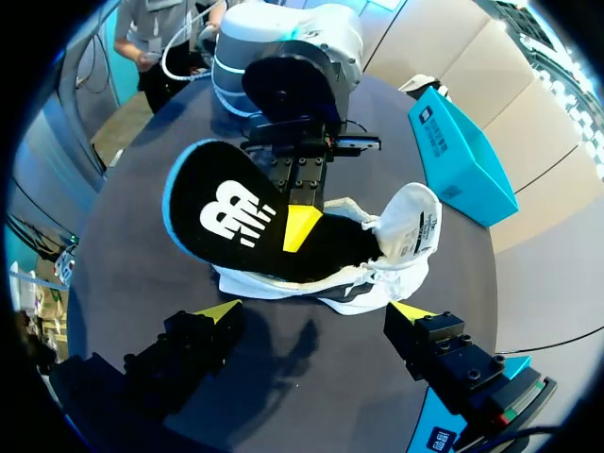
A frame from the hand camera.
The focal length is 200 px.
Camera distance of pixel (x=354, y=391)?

207mm

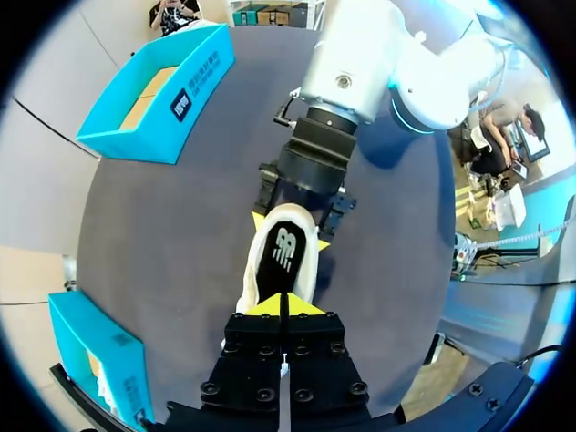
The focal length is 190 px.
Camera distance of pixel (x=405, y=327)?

290mm

